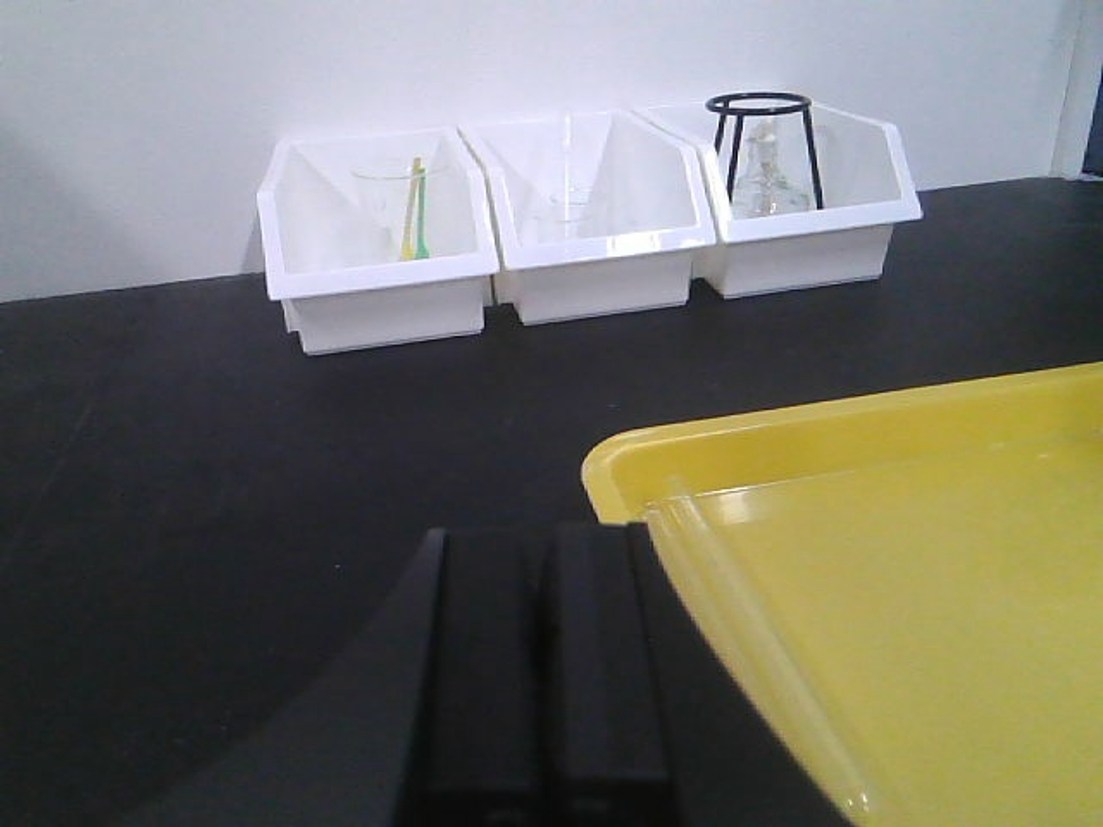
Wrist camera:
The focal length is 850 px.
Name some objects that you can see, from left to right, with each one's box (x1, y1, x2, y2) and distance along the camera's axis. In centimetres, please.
- white plastic bin: [257, 129, 498, 355]; 75.4 cm
- white plastic bin: [460, 112, 715, 324]; 80.1 cm
- yellow tray: [583, 364, 1103, 827]; 37.0 cm
- white plastic bin: [639, 102, 922, 298]; 68.3 cm
- black metal ring stand: [705, 91, 824, 210]; 68.2 cm
- clear plastic bottle: [732, 117, 812, 219]; 72.7 cm

